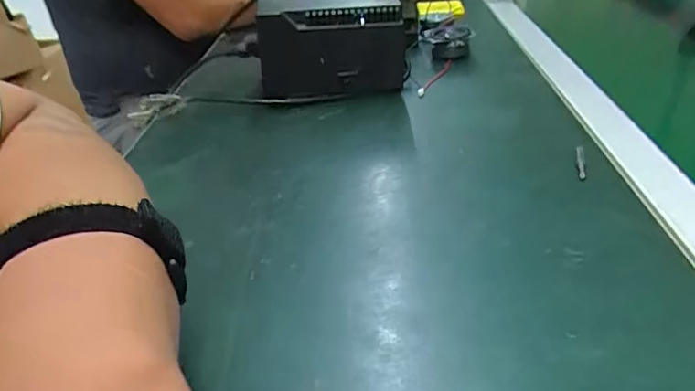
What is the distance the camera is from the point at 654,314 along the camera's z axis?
271 millimetres

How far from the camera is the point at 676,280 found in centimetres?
28.9

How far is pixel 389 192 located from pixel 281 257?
0.336 feet

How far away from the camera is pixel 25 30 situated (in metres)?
1.19

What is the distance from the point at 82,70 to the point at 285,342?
0.79 metres

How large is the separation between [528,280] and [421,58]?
362 millimetres

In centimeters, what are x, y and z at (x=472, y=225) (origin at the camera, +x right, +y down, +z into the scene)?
(8.1, 1.9, 34.2)

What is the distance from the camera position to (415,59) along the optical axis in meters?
0.56

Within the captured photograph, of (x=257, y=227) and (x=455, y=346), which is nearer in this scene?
(x=455, y=346)

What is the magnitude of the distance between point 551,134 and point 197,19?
0.50m

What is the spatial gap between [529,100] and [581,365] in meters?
0.30

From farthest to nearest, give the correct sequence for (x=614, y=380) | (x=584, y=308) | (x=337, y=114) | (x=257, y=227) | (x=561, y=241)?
(x=337, y=114)
(x=257, y=227)
(x=561, y=241)
(x=584, y=308)
(x=614, y=380)

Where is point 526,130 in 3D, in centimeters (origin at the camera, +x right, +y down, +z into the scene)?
(15.1, -5.5, 44.4)

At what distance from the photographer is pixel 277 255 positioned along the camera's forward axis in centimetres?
33.5

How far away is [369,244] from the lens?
33.5cm

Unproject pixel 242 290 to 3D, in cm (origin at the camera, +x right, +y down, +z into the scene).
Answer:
(-6.2, 5.7, 31.2)

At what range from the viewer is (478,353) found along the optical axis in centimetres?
25.7

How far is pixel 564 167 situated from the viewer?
0.39 meters

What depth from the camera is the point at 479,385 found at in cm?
24.3

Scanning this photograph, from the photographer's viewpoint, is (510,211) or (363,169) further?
(363,169)

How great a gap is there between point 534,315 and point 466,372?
0.175 ft

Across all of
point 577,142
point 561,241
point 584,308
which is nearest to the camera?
point 584,308

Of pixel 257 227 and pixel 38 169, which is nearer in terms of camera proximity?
pixel 38 169
